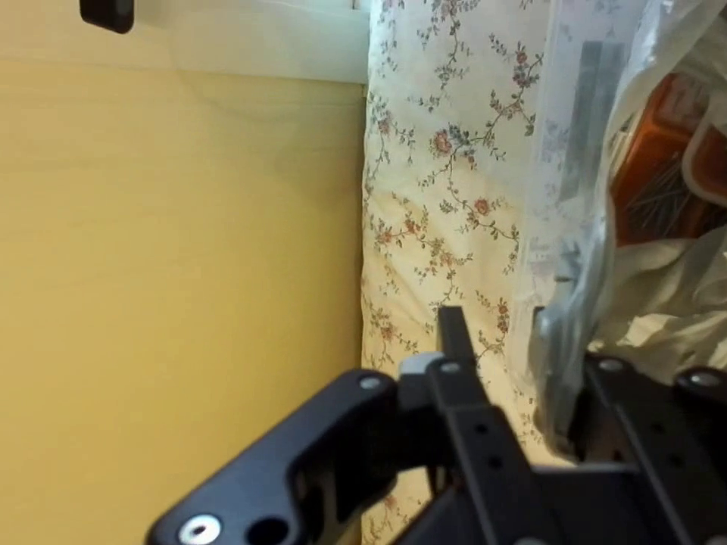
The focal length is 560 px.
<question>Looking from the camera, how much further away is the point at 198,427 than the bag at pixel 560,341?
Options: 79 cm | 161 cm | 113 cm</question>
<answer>79 cm</answer>
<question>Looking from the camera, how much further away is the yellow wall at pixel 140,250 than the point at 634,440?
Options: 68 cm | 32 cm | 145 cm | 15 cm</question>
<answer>68 cm</answer>
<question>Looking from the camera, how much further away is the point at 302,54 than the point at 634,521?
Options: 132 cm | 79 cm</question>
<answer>79 cm</answer>
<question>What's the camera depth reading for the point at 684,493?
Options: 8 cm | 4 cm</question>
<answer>8 cm</answer>
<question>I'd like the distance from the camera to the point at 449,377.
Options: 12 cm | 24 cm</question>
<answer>12 cm</answer>
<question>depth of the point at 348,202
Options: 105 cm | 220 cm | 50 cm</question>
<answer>105 cm</answer>
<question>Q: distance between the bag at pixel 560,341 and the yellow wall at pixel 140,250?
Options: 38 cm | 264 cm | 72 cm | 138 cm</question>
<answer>72 cm</answer>
